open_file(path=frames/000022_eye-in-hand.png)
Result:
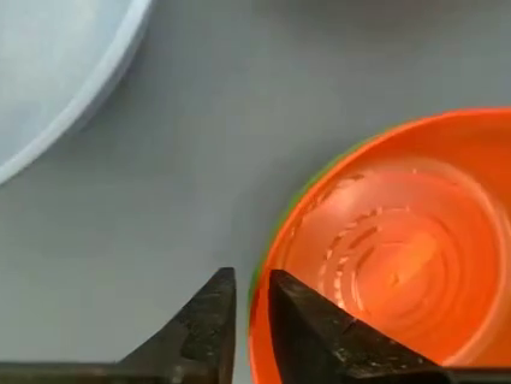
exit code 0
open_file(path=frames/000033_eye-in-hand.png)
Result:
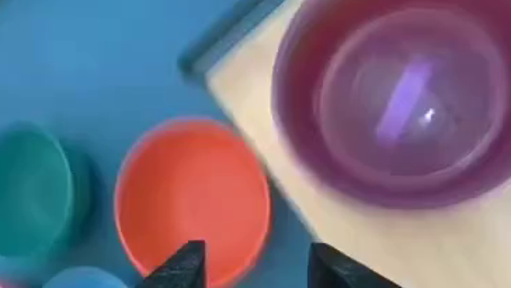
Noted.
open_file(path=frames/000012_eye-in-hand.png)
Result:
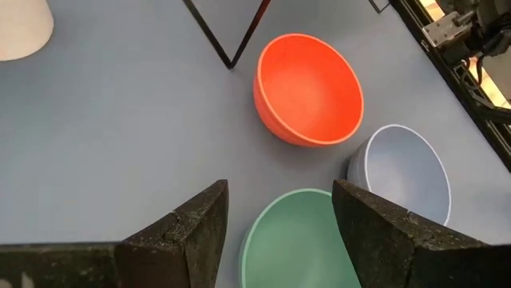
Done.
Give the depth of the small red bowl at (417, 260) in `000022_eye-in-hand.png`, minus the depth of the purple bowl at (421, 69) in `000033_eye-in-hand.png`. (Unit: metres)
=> -0.098 metres.
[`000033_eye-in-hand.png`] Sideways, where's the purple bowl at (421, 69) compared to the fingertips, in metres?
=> 0.099 metres right.
